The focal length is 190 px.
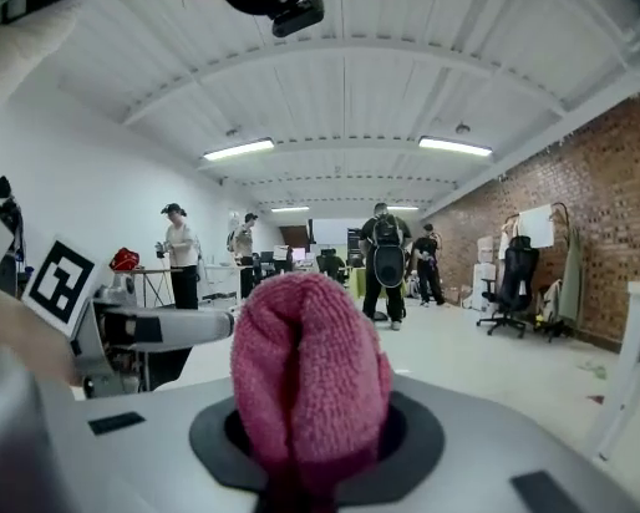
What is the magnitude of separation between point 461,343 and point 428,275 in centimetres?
187.4

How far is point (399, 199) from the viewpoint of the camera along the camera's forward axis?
18.136 feet

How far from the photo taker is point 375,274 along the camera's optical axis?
2092mm

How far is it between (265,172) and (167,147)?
2.119 metres

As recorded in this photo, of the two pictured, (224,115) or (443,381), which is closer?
(443,381)

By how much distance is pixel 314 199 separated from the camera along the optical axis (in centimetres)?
591.3

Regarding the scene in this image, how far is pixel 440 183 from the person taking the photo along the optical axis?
420.8cm

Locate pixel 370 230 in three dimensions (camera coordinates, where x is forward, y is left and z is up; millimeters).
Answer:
(2150, -589, 302)

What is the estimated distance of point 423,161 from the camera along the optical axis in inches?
133.05

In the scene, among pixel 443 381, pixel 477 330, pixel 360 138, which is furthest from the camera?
pixel 360 138

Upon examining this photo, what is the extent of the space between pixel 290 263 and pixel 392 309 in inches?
112.59

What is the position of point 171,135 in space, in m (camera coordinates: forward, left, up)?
(2.361, 2.457, 2.075)

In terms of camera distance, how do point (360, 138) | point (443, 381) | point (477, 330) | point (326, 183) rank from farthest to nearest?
point (326, 183), point (360, 138), point (477, 330), point (443, 381)

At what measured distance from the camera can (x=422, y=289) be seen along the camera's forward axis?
333.8 centimetres

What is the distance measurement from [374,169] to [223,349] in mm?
4306

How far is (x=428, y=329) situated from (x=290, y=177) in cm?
425.7

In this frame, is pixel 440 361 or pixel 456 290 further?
pixel 456 290

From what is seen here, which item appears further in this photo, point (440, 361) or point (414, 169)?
point (414, 169)

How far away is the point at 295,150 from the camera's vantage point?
3.062 metres

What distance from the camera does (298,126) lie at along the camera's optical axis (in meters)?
2.652

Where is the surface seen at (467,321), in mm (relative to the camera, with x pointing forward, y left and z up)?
(2193, -2137, -909)

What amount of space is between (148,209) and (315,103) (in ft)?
9.597

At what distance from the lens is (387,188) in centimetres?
493.4
